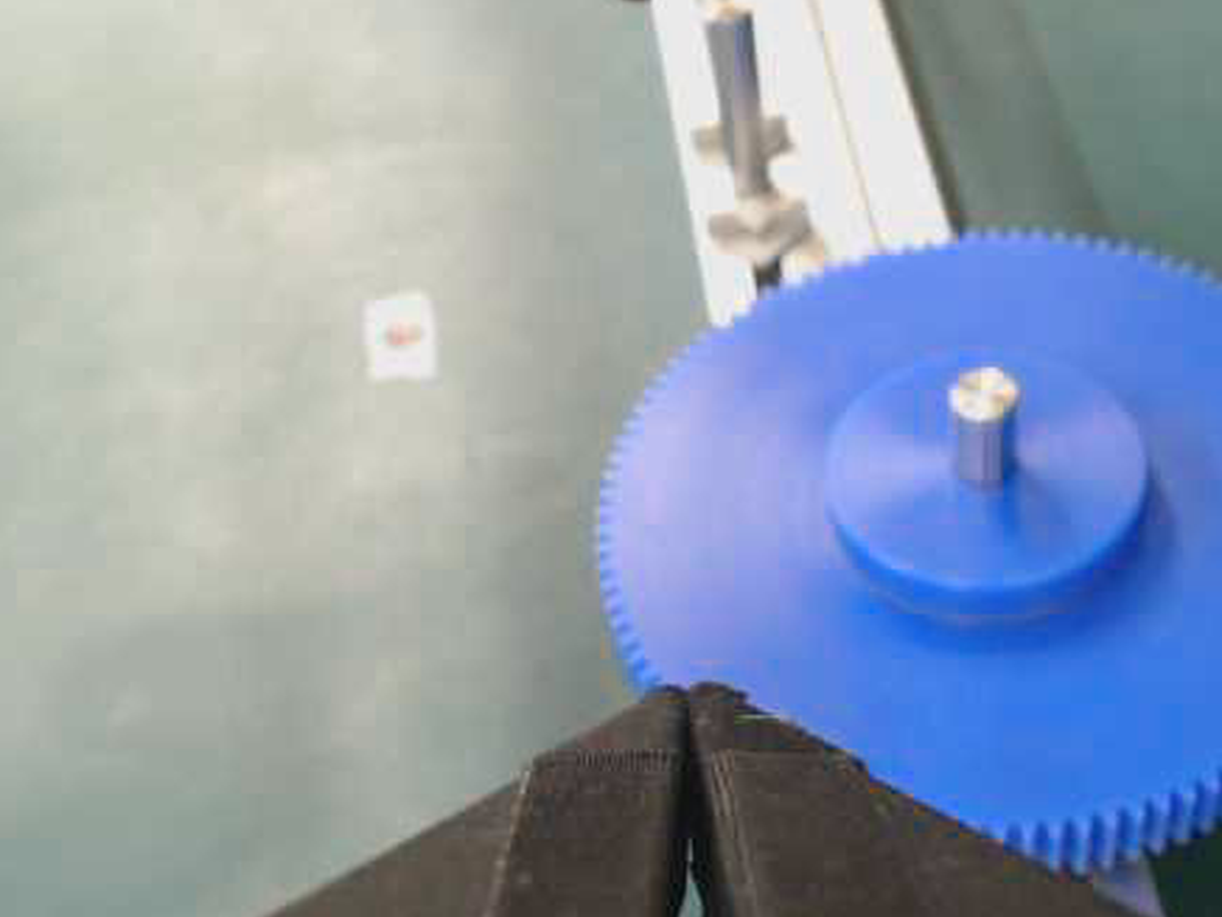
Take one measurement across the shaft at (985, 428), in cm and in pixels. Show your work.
Physical span ≈ 2.0 cm
Edges: (985, 368), (985, 489)
Span in pixels = 489 − 368 = 121 px
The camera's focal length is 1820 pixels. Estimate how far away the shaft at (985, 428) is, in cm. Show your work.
Depth = focal length × physical span ÷ span in pixels = 1820 × 2.0 ÷ 121 = 30.1 cm
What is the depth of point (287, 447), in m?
0.440
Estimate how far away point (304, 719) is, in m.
0.392
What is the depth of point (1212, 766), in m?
0.286
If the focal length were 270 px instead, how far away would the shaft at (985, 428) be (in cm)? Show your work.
Depth = focal length × physical span ÷ span in pixels = 270 × 2.0 ÷ 121 = 4.5 cm
